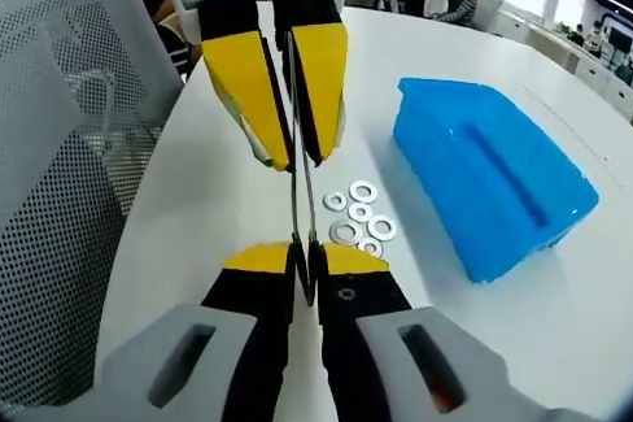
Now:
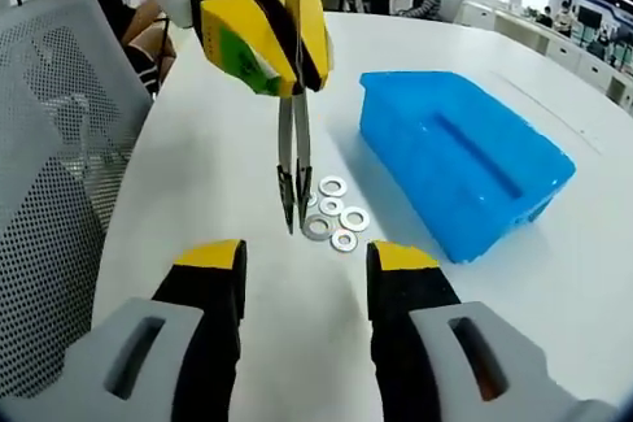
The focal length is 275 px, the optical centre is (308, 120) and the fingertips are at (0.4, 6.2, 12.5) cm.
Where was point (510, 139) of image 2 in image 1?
[540, 161]
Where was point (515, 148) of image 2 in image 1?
[543, 171]
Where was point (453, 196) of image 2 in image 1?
[480, 214]
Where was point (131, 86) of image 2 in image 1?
[161, 65]
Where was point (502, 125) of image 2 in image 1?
[533, 145]
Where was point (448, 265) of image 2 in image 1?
[467, 284]
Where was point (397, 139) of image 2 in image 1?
[430, 149]
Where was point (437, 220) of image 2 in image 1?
[463, 237]
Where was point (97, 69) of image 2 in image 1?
[127, 46]
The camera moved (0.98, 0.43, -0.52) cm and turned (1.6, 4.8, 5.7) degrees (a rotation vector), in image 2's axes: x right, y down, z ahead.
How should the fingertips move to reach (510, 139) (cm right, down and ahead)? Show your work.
Same point in image 1: (540, 161)
Lens distortion: too large to triangulate
Depth by eye ≈ 19.1 cm
Right of the camera ≈ 17.5 cm
Down from the camera ≈ 1.7 cm
From the fingertips = (right, down, depth) − fingertips = (17.5, 1.7, 19.1) − (0.4, 6.2, 12.5) = (17.1, -4.5, 6.6) cm
Would closing now pinch that exact spot? no
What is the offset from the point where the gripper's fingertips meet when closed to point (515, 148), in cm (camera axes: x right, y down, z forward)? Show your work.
Same point in image 1: (543, 171)
Lens distortion: too large to triangulate
Depth by eye ≈ 18.5 cm
Right of the camera ≈ 17.7 cm
Down from the camera ≈ 2.4 cm
From the fingertips = (right, down, depth) − fingertips = (17.7, 2.4, 18.5) − (0.4, 6.2, 12.5) = (17.3, -3.8, 6.0) cm
Would closing now pinch that exact spot? no
